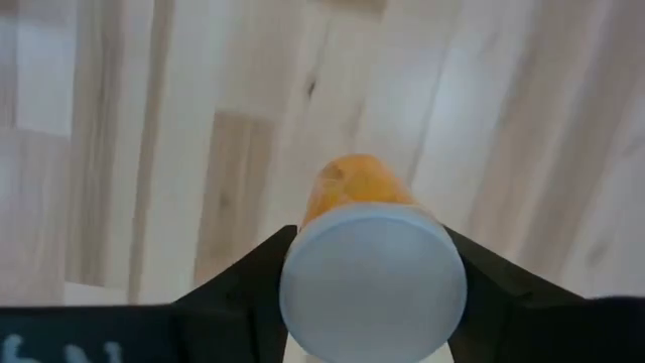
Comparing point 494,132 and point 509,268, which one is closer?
point 509,268

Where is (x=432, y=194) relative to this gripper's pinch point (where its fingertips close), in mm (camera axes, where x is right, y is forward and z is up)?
(63, 115, 11)

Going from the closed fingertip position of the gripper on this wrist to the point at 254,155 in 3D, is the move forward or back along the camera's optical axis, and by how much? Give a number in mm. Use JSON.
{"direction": "forward", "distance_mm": 102}

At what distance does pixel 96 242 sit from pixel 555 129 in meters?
0.318

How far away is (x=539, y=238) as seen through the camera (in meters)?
0.236

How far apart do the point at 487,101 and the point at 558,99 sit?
0.049 meters

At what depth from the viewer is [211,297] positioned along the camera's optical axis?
0.061m

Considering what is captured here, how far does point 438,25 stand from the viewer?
0.652ft

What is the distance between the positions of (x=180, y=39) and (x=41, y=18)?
0.078 metres

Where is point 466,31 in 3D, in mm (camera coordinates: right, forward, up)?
(87, 200, 93)

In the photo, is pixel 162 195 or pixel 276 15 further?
pixel 162 195

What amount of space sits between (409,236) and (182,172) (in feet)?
0.580

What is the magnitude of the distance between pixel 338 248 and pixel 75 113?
8.17 inches

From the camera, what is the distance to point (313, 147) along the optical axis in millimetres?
212

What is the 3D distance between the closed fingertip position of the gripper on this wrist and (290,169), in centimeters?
11.4

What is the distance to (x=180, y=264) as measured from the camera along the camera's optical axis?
226 mm

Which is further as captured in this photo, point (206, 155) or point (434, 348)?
point (206, 155)

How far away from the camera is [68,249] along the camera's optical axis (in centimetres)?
21.9

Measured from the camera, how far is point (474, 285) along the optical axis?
0.239 ft

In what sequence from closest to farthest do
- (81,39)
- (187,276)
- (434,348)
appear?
(434,348) < (81,39) < (187,276)

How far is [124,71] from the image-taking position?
0.639ft

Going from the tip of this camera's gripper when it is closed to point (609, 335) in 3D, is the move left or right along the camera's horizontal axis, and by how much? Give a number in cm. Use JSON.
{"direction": "right", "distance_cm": 2.6}

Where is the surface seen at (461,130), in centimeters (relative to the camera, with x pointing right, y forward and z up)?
(8.9, 21.5, 3.5)

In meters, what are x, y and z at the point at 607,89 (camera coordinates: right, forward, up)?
(0.185, 0.213, 0.062)

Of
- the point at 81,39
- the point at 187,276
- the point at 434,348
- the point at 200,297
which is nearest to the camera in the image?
the point at 200,297

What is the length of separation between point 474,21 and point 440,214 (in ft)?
0.408

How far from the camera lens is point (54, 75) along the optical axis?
193 mm
